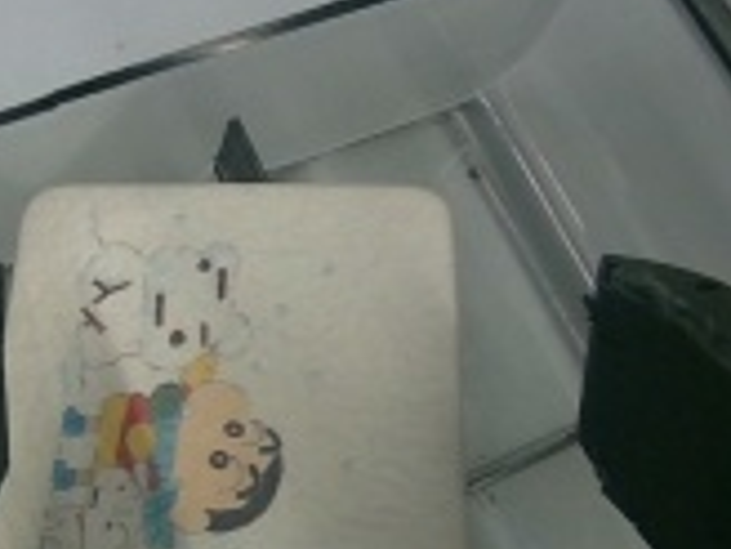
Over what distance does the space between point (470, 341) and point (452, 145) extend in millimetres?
35

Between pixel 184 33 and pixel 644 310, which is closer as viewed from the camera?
pixel 644 310

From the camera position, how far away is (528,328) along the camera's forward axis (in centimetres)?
16.5

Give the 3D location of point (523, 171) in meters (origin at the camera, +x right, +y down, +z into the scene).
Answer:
(0.027, -0.018, 0.175)

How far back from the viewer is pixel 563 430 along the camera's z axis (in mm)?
159

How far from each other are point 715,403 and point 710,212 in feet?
0.351

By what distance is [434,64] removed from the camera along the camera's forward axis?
0.155m

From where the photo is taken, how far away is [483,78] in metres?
0.172

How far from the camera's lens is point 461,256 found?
0.547ft

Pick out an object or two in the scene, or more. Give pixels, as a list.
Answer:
- white eraser (238,412)

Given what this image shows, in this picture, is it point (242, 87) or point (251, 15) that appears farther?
point (251, 15)

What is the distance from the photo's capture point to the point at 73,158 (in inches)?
4.92

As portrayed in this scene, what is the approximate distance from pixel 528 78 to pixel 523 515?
0.076 m

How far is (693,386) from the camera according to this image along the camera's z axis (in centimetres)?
8.3

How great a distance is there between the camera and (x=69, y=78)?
16.2cm

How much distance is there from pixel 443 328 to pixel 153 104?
0.166 ft

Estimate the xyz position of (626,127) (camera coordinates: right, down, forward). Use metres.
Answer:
(0.045, -0.026, 0.178)
